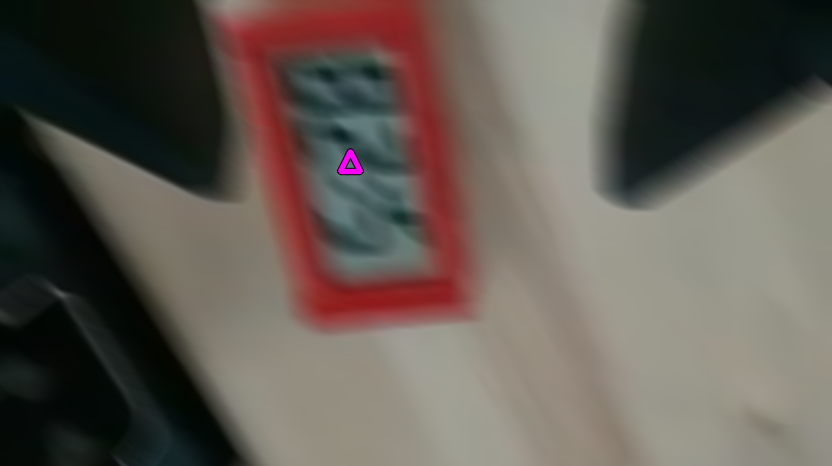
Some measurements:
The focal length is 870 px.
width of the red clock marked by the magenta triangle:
1.4 in
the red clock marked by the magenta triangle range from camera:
6.5 in
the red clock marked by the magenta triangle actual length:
2.5 in
